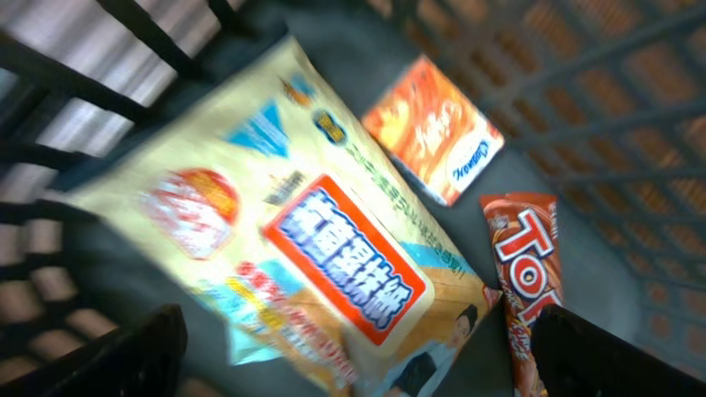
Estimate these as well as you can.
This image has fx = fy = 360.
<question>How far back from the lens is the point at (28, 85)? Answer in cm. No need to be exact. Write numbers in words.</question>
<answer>twelve centimetres</answer>
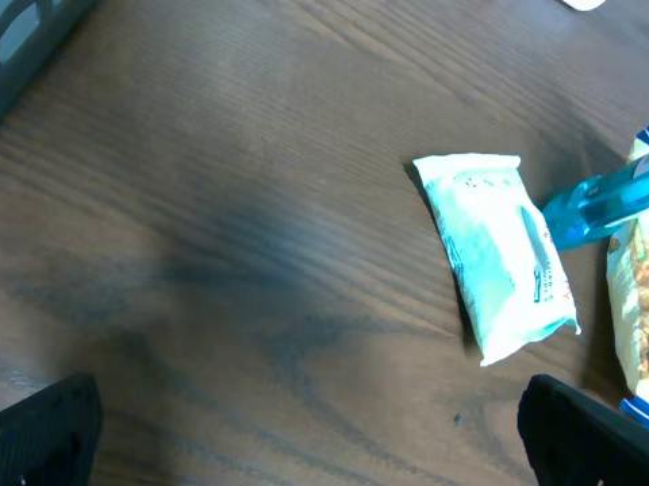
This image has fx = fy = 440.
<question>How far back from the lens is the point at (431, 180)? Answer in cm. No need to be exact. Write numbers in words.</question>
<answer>twenty-six centimetres</answer>
